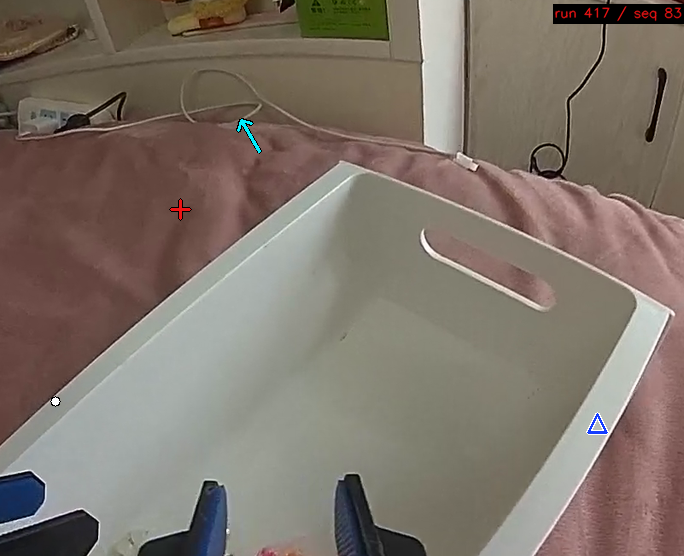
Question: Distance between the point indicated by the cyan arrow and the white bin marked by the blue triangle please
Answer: 0.479 m or so.

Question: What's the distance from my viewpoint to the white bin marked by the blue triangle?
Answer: The depth is 0.161 m.

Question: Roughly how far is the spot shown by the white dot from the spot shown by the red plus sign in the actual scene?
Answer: 0.249 m

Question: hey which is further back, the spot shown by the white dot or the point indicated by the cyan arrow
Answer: The point indicated by the cyan arrow is further away.

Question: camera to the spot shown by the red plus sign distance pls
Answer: Estimated at 0.418 m.

